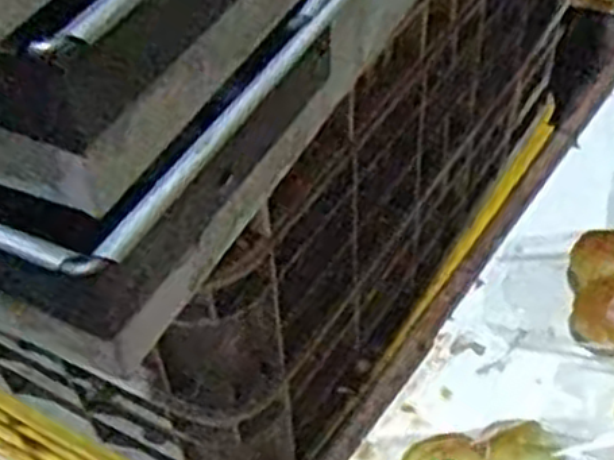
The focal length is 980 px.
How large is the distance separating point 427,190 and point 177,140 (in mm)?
476

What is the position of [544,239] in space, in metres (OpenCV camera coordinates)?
(0.213, 0.009, 0.876)

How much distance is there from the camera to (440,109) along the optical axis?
2.440ft

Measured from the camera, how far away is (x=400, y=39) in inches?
25.41

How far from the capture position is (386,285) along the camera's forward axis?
30.52 inches

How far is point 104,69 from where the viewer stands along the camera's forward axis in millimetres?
271

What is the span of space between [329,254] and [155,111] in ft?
1.18

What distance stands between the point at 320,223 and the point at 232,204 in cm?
25.1

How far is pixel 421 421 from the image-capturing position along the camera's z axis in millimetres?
769

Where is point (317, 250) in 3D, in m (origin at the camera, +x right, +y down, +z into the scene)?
(0.007, 0.014, 0.636)

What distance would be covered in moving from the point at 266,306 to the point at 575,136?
0.49m

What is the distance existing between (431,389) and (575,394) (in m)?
0.11

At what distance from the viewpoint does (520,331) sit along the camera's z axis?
32.28 inches

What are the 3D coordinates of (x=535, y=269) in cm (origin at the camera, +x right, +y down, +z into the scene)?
(20.1, 3.5, 86.3)

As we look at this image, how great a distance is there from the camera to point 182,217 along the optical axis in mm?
339

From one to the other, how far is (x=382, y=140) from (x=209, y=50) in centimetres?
35.5

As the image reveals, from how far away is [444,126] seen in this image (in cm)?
76.6

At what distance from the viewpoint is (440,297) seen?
0.85 meters
